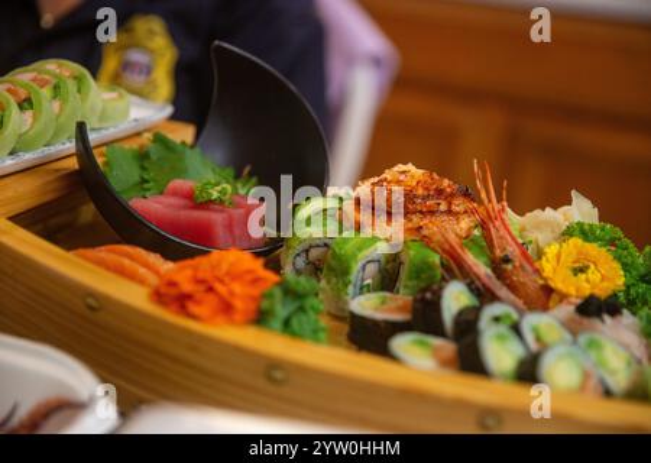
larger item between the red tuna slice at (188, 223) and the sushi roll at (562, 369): The red tuna slice
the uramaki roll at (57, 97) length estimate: 43 mm
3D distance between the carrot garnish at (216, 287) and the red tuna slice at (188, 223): 138 mm
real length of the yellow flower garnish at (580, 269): 43 mm
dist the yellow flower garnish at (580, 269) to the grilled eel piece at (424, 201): 91 mm
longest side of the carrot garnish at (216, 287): 57 mm
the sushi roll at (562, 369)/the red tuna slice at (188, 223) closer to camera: The sushi roll
